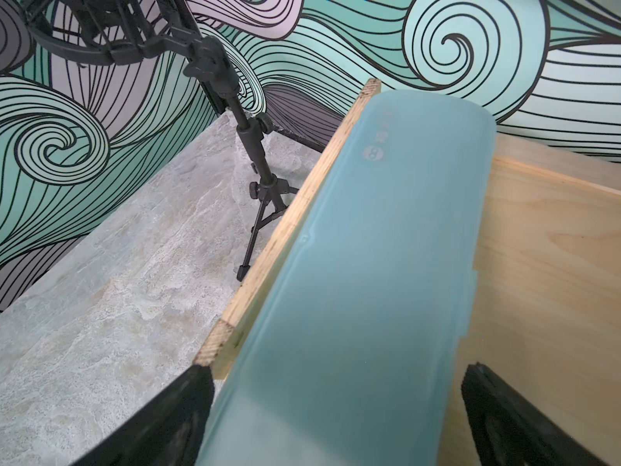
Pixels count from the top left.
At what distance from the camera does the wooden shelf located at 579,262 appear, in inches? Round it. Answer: 5 inches
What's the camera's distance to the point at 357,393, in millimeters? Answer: 100 millimeters
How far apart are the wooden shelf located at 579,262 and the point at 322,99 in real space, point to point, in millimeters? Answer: 356 millimeters
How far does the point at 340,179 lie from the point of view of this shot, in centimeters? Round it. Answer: 15 centimeters
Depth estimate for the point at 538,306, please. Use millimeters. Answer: 118 millimeters
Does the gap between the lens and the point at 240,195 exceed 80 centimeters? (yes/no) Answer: no
